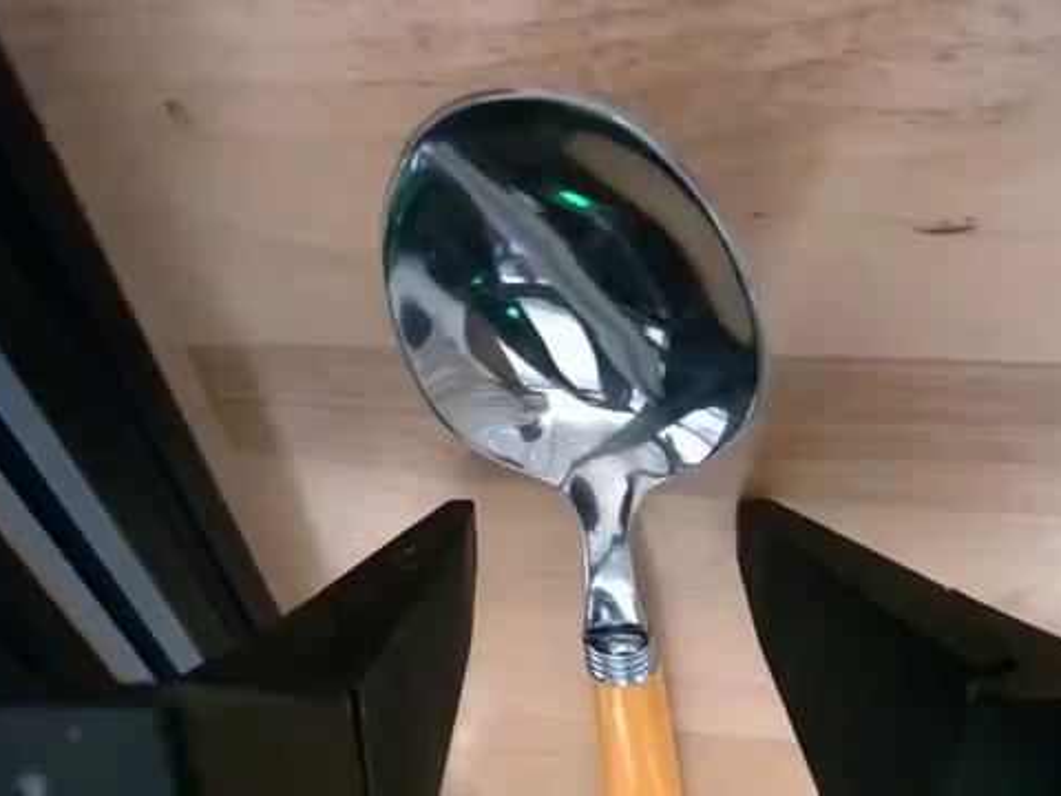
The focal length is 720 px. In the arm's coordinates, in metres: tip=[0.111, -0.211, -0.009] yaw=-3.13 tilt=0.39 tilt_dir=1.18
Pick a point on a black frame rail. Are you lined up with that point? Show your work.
Black frame rail: pixel (34, 443)
Going straight down, the gripper lands at: (613, 529)
Offset right in the picture ≈ -0.088 m
Offset up in the picture ≈ 0.012 m
Picture right, in the arm's axes = (cos(yaw), sin(yaw)) = (cos(-3.13), sin(-3.13)) = (-1.000, -0.012)
Picture up, in the arm's axes = (-sin(yaw), cos(yaw)) = (0.012, -1.000)
Move = offset right × picture right + offset up × picture up = -0.088 × (-1.000, -0.012) + 0.012 × (0.012, -1.000) = (0.088, -0.011) m
New position = tip + move = (0.111, -0.211) + (0.088, -0.011) = (0.199, -0.222) m
Distance to move = √(0.088² + (-0.011)²) = 0.089 m
Lined up (within 0.02 m)? 0.089 ≥ 0.02, so no
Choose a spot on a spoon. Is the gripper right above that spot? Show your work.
Spoon: pixel (575, 288)
Going straight down, the gripper lands at: (613, 529)
Offset right in the picture ≈ -0.007 m
Offset up in the picture ≈ 0.043 m
Picture right, in the arm's axes = (cos(yaw), sin(yaw)) = (cos(-3.13), sin(-3.13)) = (-1.000, -0.012)
Picture up, in the arm's axes = (-sin(yaw), cos(yaw)) = (0.012, -1.000)
Move = offset right × picture right + offset up × picture up = -0.007 × (-1.000, -0.012) + 0.043 × (0.012, -1.000) = (0.008, -0.043) m
New position = tip + move = (0.111, -0.211) + (0.008, -0.043) = (0.119, -0.254) m
Distance to move = √(0.008² + (-0.043)²) = 0.044 m
Lined up (within 0.02 m)? 0.044 ≥ 0.02, so no
